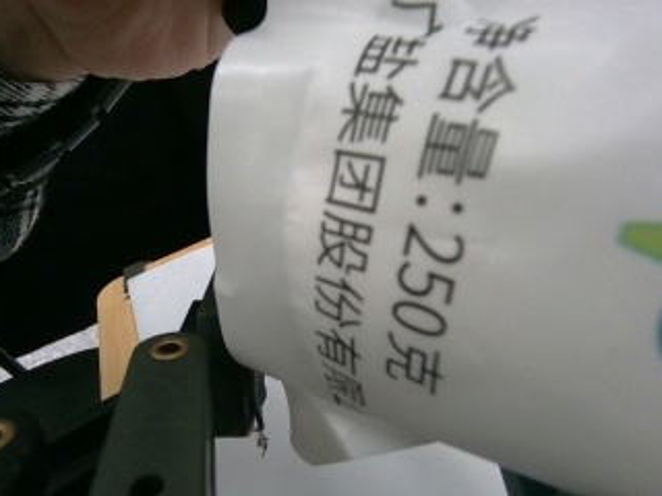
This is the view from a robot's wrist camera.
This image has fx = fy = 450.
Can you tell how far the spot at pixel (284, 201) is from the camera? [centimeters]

Approx. 6.5 cm.

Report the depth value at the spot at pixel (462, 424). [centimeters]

Approx. 6.3 cm.

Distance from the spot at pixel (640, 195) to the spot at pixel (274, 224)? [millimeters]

Approx. 44 mm.

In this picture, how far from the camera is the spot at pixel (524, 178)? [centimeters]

Approx. 4.9 cm.

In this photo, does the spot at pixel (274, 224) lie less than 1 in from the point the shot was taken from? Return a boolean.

False

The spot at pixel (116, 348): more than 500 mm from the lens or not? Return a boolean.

False

